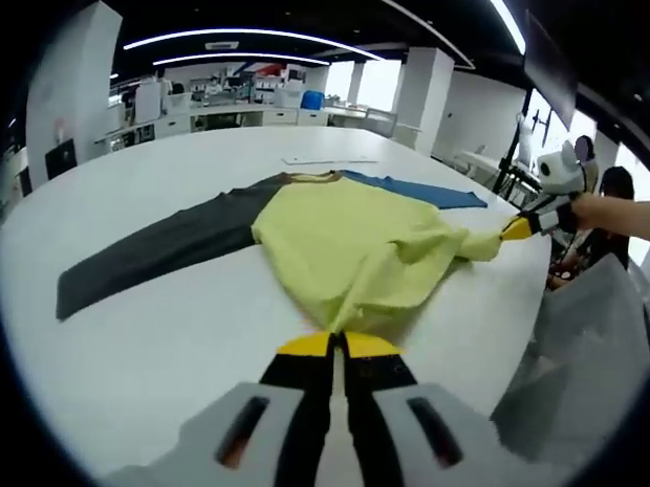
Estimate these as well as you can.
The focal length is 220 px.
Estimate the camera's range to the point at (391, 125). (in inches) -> 99.2 in
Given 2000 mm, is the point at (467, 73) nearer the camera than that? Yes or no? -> no
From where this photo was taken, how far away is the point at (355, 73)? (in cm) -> 549.9 cm
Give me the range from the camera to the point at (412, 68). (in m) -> 3.338 m
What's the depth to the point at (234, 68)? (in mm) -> 4674 mm
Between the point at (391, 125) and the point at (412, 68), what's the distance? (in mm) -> 2523 mm
